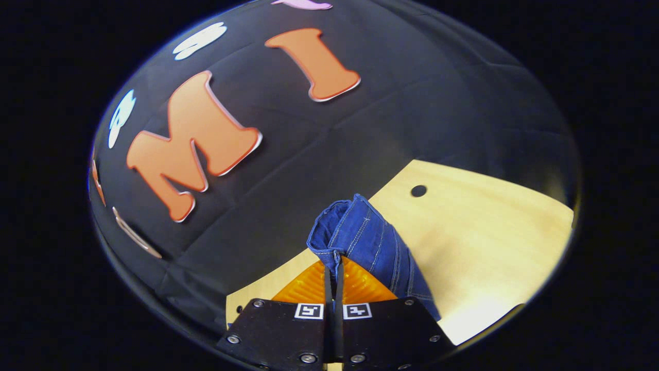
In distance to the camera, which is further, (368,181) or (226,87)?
(368,181)

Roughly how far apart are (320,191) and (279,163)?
147 millimetres

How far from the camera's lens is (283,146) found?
377 mm

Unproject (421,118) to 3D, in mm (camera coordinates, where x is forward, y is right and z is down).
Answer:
(468, 323, -287)

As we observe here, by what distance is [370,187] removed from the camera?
533mm

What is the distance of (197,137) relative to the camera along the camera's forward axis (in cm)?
26.6

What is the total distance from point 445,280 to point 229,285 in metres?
0.686

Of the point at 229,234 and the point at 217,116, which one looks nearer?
the point at 217,116

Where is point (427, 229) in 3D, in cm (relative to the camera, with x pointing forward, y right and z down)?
(32.2, 22.2, 10.2)

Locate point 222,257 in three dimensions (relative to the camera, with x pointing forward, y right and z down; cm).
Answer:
(41.2, -35.6, 25.5)

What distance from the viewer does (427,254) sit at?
26.8 cm

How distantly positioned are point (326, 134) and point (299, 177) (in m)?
0.148

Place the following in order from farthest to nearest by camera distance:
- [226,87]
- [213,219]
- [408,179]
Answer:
[408,179] > [213,219] > [226,87]

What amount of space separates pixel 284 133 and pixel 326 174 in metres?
0.171

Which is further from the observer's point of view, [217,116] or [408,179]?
[408,179]

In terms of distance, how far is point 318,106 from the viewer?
1.204 ft

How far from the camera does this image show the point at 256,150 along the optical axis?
34.7cm

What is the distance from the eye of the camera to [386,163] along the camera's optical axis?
52.6cm

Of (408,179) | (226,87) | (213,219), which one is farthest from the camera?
(408,179)

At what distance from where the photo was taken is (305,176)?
433 millimetres

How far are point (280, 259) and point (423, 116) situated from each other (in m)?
0.754

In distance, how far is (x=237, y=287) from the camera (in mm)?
452

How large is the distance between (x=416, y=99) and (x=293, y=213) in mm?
594
